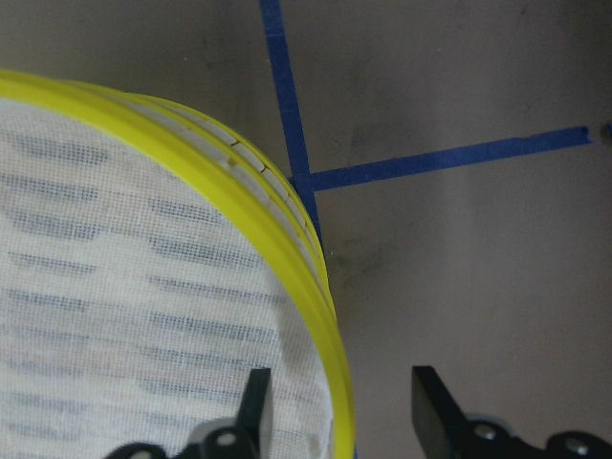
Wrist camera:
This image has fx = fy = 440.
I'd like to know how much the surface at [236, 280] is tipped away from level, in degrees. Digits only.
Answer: 7
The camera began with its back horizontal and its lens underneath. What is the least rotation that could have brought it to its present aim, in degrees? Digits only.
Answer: 14
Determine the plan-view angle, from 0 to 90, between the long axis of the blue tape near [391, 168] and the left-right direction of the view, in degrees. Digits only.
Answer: 10
